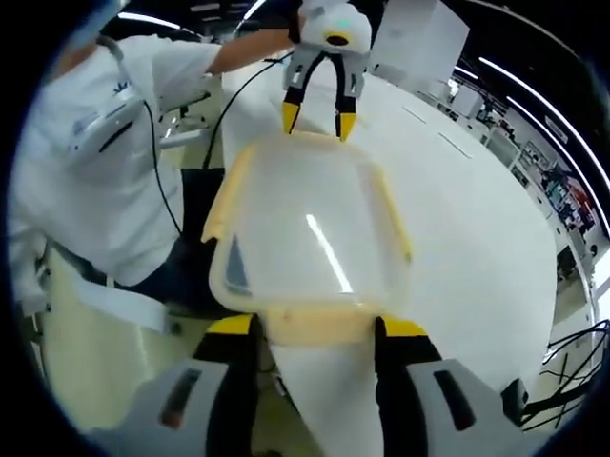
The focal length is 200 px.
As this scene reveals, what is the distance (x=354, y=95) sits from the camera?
0.20 meters

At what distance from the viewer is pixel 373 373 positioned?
0.328ft

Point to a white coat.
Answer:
(94, 162)

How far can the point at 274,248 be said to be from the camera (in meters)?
0.14

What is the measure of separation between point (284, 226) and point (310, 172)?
0.08m

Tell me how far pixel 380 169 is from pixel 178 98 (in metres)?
1.96

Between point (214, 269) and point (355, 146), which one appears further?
point (355, 146)

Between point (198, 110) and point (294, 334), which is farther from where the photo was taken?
point (198, 110)

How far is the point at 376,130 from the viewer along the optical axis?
0.33 m

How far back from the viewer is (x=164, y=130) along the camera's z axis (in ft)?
4.74

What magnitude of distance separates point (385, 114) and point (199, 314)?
25.41 inches

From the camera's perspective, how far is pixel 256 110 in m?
0.29

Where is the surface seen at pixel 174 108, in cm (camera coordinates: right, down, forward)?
(-126.5, -111.0, 121.3)

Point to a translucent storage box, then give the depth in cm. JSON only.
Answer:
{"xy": [305, 239], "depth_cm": 15.4}

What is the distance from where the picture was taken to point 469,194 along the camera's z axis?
27.1 cm

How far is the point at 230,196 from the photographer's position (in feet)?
0.52

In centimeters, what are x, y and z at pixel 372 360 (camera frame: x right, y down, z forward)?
(3.6, 8.3, 10.6)

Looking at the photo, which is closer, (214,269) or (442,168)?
(214,269)

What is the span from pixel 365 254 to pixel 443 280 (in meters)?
0.08
